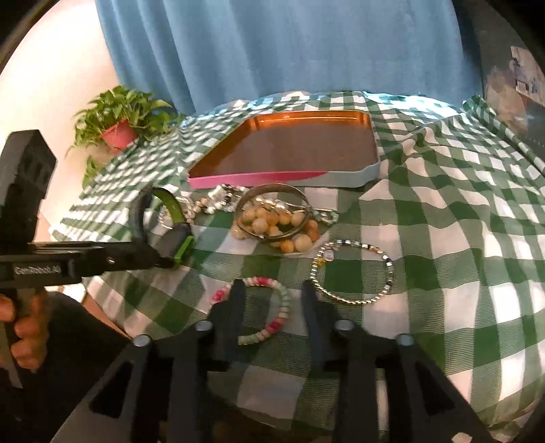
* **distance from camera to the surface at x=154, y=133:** 65.7cm
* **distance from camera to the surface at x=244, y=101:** 60.6cm
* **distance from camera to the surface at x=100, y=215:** 31.8cm
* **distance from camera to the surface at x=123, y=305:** 15.1cm
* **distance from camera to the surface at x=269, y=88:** 53.9cm
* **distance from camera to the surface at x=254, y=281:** 14.2cm
